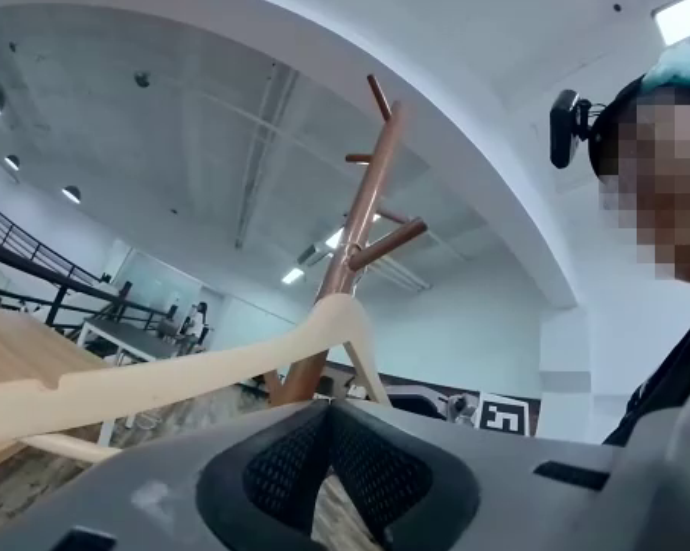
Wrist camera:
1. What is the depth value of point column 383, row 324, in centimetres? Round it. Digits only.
369
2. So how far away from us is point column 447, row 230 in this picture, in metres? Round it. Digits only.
2.68
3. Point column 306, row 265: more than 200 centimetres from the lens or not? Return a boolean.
true
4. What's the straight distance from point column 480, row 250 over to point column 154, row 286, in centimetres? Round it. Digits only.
627
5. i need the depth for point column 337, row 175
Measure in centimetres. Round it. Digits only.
266
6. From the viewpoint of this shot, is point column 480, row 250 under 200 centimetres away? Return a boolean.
false
